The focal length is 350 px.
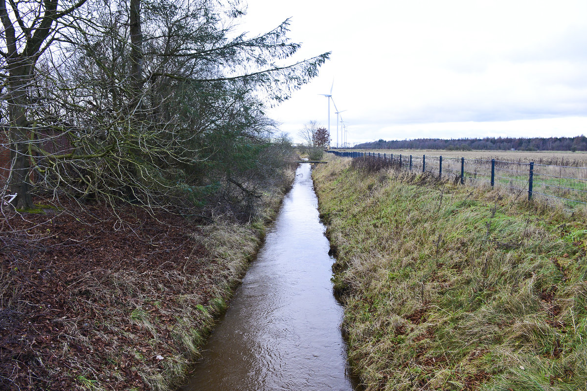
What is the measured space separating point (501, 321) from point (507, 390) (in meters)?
1.04

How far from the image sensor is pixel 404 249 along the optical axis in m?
7.12

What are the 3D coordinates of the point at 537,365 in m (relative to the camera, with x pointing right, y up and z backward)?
(2.30, -1.60, -3.27)

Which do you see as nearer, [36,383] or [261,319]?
[36,383]

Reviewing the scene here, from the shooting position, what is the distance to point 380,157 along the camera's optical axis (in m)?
23.0

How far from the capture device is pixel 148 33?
8.46m

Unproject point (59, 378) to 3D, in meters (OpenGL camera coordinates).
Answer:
(-2.40, -1.88, -3.56)

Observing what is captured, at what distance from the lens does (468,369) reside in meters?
3.71

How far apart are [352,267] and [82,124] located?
5965 millimetres

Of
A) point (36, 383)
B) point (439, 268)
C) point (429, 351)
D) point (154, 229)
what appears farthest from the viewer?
point (154, 229)

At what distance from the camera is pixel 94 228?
22.4ft

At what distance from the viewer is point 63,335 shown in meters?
4.04

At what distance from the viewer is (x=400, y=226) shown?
8.54 meters

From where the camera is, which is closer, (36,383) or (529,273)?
(36,383)

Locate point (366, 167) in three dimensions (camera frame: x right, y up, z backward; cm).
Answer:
(394, 149, -1872)

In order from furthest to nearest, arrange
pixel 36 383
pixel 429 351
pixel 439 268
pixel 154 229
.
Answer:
pixel 154 229
pixel 439 268
pixel 429 351
pixel 36 383

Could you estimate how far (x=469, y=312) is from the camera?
455 centimetres

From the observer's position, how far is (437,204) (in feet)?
28.5

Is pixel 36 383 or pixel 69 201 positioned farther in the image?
pixel 69 201

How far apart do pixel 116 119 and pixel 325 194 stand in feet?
49.6

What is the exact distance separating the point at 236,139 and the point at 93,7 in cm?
418

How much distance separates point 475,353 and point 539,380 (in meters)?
0.84

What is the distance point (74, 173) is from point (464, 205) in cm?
916
